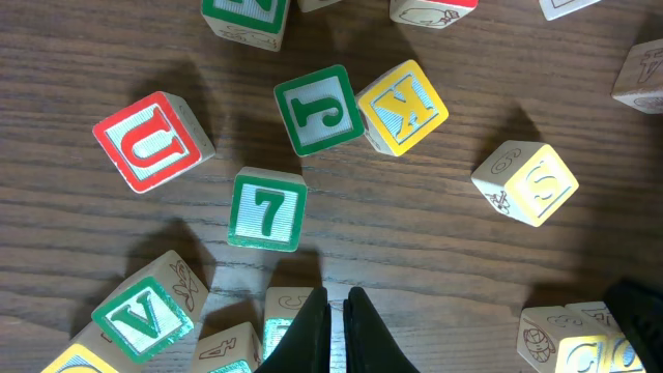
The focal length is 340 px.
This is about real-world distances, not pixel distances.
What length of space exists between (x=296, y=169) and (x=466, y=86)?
99mm

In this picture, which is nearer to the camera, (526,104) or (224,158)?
(224,158)

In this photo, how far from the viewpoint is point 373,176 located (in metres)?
0.176

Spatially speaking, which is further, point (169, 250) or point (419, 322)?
point (419, 322)

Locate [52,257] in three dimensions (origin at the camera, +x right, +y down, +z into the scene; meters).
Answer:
(-0.134, 0.033, 0.158)

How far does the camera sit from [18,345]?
0.162m

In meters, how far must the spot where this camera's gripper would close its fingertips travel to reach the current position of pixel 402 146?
0.077

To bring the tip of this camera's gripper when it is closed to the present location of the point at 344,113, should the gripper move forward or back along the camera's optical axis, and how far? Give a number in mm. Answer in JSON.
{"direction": "forward", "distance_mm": 43}

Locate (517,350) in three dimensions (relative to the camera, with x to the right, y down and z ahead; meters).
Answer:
(0.115, 0.103, 0.209)

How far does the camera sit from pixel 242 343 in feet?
0.528

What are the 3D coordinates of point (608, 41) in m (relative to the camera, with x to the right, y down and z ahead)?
(0.152, -0.080, 0.184)

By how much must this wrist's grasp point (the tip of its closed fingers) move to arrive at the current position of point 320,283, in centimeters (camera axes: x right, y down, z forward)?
(-0.6, 1.8, 8.6)

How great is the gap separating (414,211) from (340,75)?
3.39 inches

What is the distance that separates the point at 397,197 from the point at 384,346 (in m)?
0.124

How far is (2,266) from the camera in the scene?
6.11 inches

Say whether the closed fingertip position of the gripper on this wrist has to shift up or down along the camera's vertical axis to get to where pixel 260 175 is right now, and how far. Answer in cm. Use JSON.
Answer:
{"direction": "up", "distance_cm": 3.8}

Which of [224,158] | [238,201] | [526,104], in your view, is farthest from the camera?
[526,104]

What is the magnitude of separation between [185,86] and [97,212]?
73 mm

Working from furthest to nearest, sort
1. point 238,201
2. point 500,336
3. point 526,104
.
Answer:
point 500,336, point 526,104, point 238,201

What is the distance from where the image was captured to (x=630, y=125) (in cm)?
19.5

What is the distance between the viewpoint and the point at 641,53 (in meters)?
0.180

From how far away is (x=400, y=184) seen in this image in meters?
0.179

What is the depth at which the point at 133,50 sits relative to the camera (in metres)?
0.149

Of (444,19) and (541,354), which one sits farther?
(541,354)

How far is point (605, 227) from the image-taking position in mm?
205

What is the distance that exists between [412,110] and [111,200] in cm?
14.5
